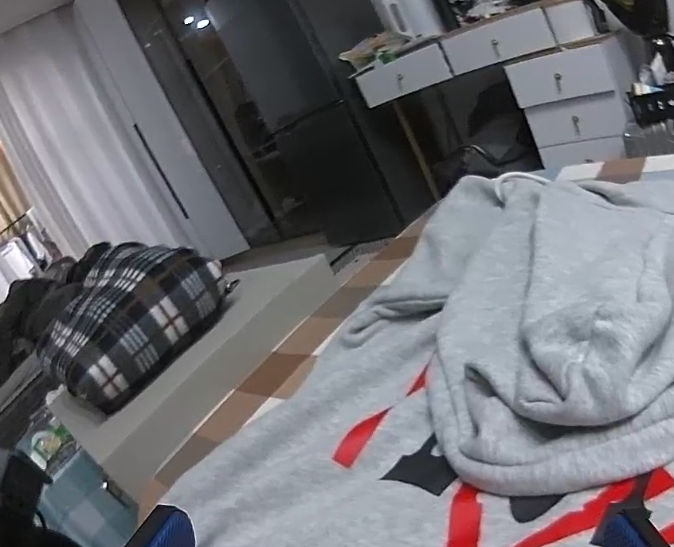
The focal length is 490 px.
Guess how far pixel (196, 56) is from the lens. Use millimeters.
2545mm

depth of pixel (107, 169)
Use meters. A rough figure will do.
3.12m

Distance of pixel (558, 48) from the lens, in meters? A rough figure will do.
1.33m

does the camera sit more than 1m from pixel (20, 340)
yes

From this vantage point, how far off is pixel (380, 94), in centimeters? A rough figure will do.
184cm

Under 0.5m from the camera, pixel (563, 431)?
yes

